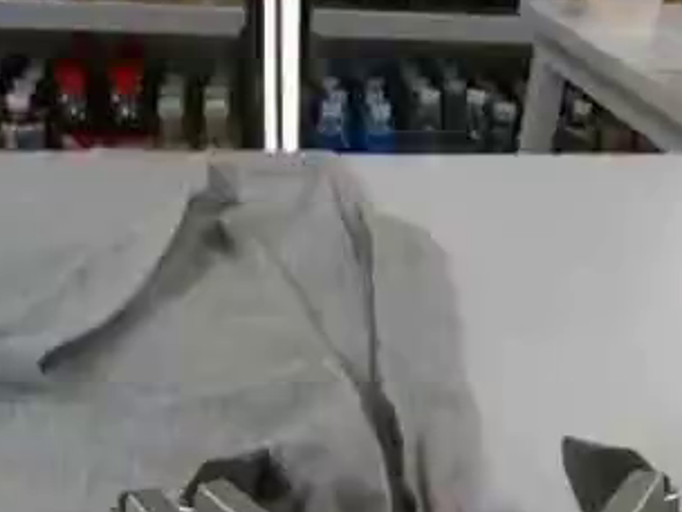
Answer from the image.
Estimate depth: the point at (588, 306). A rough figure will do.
Around 33 centimetres
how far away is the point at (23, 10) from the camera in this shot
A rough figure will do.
Around 109 centimetres
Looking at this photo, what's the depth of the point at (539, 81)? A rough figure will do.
Around 106 centimetres
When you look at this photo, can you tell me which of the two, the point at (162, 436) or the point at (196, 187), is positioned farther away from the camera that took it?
The point at (196, 187)
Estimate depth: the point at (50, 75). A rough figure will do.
Around 128 centimetres
